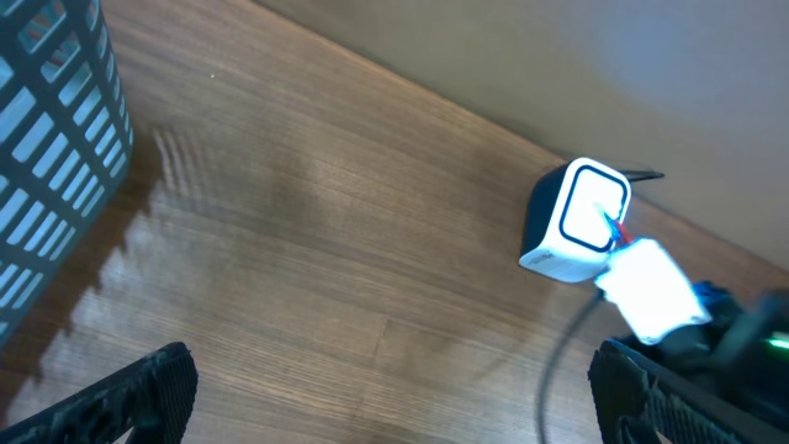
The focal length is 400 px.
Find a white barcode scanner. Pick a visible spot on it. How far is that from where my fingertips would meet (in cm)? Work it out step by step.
Where the fingertips would meet: at (391, 364), depth: about 9.5 cm
White barcode scanner: at (582, 191), depth: about 42.7 cm
Ahead = object depth - fingertip depth = 42.7 - 9.5 = 33.2 cm
Right of the fingertips: about 20.2 cm
Down from the fingertips: about -6.7 cm
Total distance = sqrt(ahead^2 + right^2 + down^2) = sqrt(33.2^2 + 20.2^2 + (-6.7)^2) = 39.4 cm
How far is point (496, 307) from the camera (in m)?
0.45
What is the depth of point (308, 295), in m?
0.38
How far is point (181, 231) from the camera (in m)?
0.36
